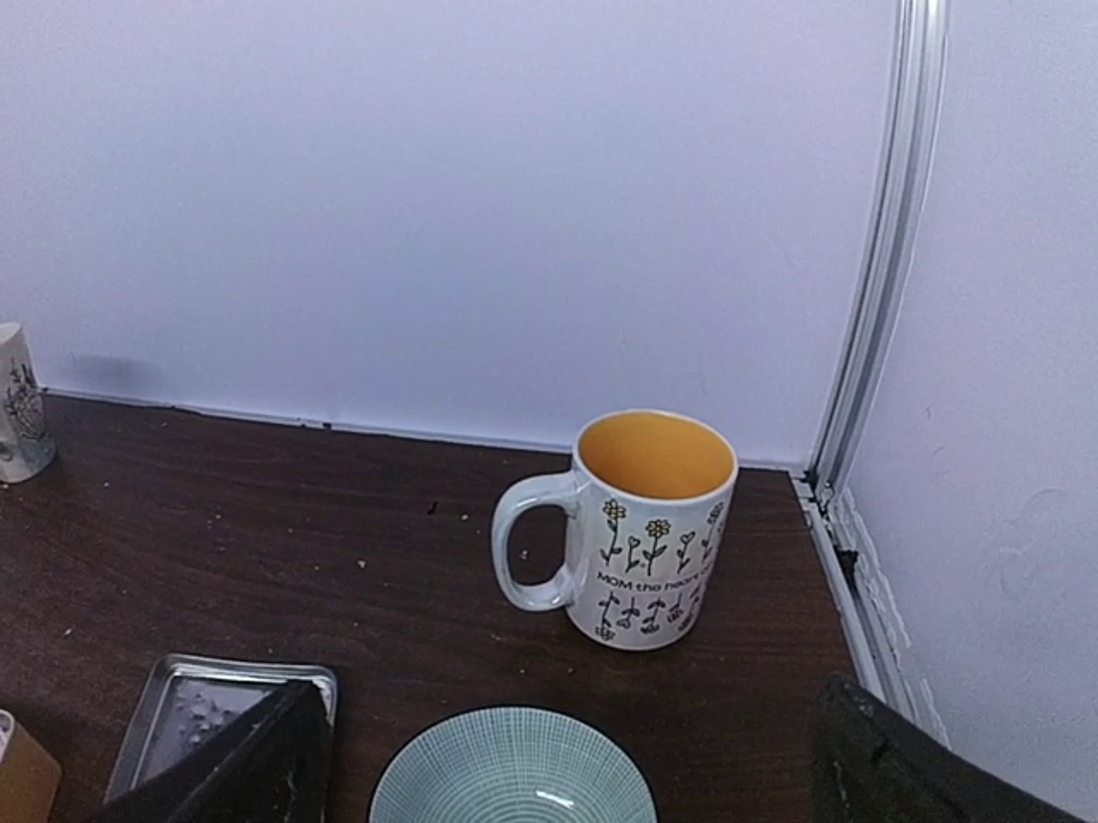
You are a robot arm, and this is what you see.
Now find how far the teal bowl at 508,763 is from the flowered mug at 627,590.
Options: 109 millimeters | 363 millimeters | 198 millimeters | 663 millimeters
109 millimeters
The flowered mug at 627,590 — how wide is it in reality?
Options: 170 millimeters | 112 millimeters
112 millimeters
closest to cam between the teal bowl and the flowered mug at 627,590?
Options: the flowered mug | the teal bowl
the teal bowl
